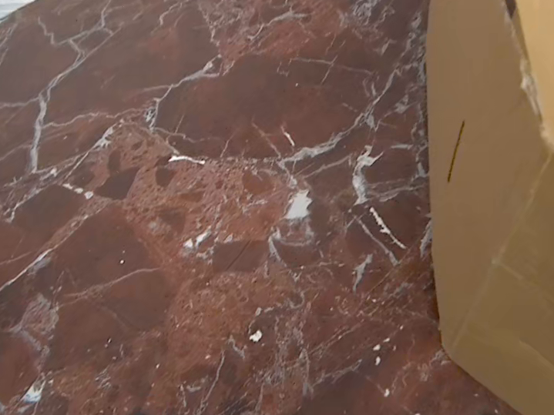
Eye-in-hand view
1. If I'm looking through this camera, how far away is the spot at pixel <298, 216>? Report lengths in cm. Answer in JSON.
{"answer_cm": 32.0}
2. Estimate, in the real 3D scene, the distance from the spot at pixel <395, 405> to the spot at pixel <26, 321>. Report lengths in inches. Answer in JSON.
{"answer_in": 8.6}
